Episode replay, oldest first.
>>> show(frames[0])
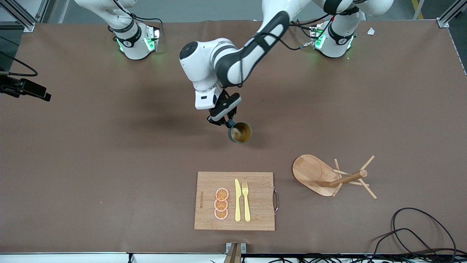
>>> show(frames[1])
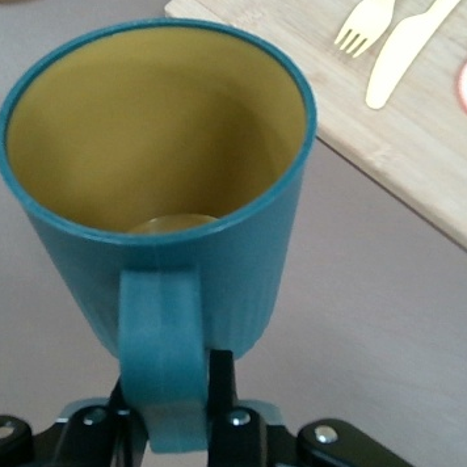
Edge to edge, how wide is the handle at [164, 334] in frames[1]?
1.8 cm

